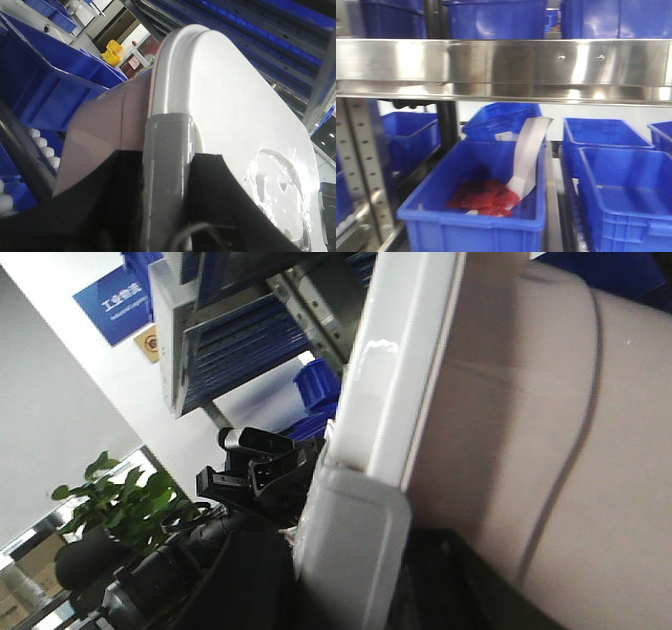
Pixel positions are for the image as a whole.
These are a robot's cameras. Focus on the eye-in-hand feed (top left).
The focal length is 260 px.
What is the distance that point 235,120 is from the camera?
0.206 metres

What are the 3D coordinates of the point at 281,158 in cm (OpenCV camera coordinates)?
(11.4, 4.2, 25.4)

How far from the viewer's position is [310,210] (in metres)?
0.285

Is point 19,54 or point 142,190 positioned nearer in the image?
point 142,190

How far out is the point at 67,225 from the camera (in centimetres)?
6.2

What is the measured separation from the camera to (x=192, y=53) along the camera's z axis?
0.160 meters

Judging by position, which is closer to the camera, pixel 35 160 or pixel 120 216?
pixel 120 216

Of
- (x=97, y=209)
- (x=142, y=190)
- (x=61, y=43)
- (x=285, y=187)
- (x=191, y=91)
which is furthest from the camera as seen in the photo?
(x=61, y=43)

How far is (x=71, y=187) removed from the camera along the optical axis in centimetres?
8.7

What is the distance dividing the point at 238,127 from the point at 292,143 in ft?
0.380

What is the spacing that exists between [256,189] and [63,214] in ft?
0.527

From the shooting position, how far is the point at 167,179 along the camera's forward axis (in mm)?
101

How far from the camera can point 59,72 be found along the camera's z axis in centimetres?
57.4

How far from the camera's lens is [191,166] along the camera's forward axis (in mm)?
106

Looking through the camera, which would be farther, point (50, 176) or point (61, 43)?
point (61, 43)

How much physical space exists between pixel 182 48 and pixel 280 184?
5.87 inches

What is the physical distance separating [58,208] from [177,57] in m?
0.110

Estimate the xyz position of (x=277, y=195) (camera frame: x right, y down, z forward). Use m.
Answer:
(0.097, 0.068, 0.223)

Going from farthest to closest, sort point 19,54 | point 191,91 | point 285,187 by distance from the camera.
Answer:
point 19,54, point 285,187, point 191,91

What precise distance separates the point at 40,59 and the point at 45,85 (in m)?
0.056

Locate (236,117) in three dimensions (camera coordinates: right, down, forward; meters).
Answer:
(0.059, 0.002, 0.208)

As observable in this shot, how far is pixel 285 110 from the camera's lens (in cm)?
29.3
